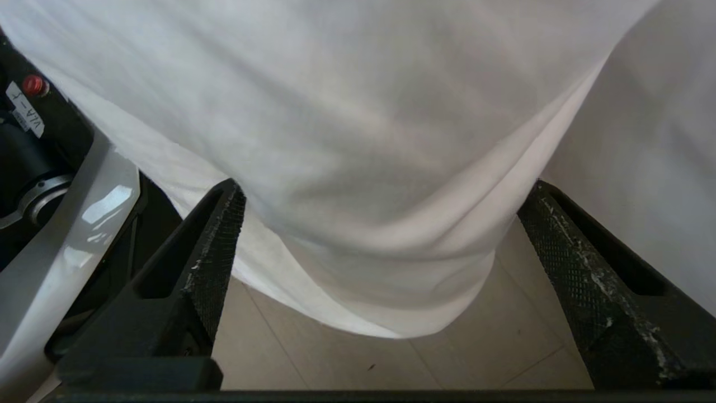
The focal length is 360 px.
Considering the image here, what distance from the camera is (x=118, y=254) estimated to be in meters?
0.479

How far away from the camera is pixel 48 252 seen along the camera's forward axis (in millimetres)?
457

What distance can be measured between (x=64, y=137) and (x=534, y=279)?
0.717 m

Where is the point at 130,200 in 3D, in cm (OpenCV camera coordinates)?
(-30.2, -0.6, 47.1)

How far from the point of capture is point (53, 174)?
50.1 centimetres

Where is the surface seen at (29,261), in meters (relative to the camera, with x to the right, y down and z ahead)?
(-0.424, 0.073, 0.457)

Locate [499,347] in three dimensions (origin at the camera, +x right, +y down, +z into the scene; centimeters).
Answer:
(23.2, 23.6, 59.0)

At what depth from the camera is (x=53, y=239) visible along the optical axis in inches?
18.01

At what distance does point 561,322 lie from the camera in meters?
0.570

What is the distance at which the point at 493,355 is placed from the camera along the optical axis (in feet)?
1.941

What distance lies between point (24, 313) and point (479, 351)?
651 millimetres

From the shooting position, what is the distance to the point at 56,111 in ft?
1.536

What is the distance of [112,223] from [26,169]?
0.165m

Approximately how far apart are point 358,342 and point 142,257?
38.3cm

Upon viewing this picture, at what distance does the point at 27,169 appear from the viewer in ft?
1.639

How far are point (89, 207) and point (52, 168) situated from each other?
104 millimetres

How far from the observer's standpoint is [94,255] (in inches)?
18.39
